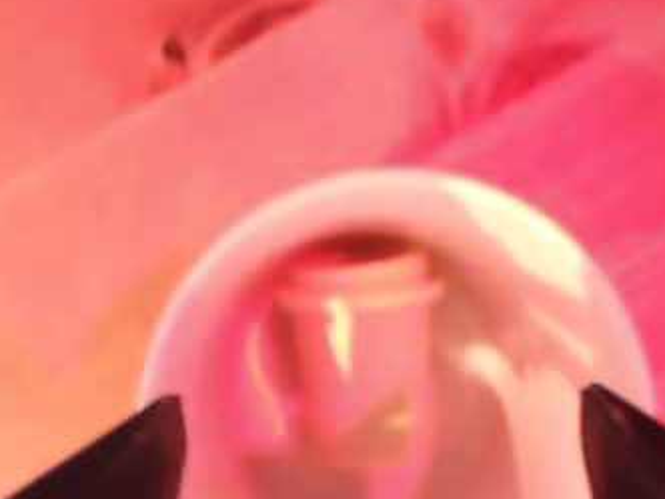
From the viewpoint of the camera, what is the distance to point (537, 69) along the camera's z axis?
233 millimetres

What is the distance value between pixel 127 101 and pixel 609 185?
125 mm

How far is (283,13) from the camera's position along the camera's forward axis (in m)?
0.23

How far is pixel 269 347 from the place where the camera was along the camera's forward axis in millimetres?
206

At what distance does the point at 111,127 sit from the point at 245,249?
88mm

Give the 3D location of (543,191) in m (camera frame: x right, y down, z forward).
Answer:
(0.054, -0.015, 0.232)

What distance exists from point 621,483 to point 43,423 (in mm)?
155

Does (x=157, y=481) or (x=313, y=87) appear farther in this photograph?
(x=313, y=87)

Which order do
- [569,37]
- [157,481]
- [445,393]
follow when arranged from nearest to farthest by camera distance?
[157,481], [445,393], [569,37]

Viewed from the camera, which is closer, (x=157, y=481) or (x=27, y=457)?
(x=157, y=481)

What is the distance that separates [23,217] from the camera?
8.85 inches

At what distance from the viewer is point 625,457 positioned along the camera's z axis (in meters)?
0.11

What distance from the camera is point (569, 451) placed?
0.560ft

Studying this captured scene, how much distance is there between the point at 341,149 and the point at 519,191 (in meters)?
0.05

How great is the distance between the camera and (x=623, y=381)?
0.491 ft

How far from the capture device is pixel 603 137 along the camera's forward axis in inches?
9.19

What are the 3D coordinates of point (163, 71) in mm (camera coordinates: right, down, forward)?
(-43, -45, 229)
